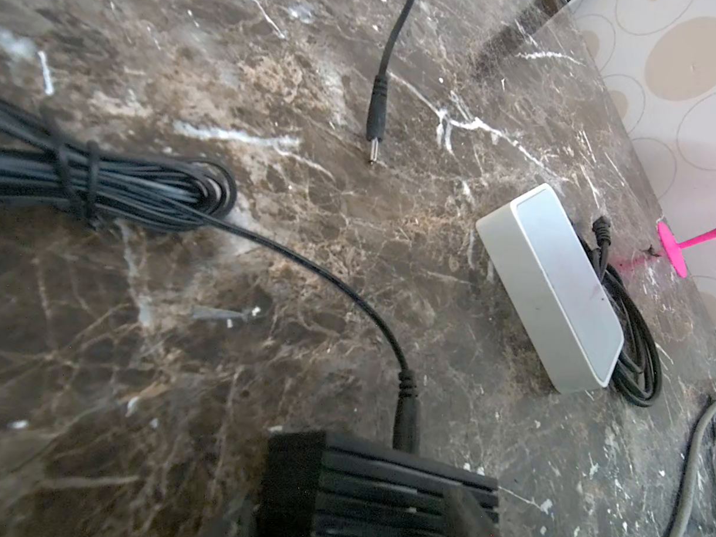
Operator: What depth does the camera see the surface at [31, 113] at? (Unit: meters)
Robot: It's about 0.097 m away.
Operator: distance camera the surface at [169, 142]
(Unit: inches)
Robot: That's 4.7 in.
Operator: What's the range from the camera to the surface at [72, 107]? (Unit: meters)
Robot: That's 0.104 m.
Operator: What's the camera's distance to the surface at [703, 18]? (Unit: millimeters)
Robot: Close to 598 mm.
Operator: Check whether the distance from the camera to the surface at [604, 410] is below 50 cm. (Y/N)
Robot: Y
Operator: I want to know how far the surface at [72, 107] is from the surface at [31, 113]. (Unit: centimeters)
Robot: Looks like 1.0 cm.
